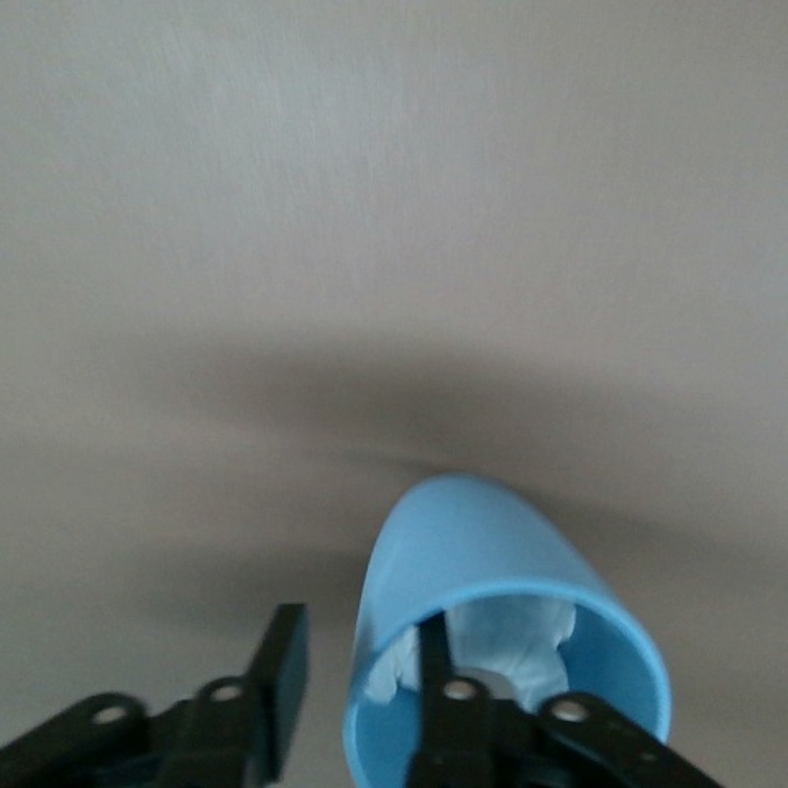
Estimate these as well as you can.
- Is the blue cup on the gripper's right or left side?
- right
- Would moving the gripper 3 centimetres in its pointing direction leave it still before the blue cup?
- no
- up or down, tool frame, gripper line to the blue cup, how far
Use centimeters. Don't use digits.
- two centimetres up
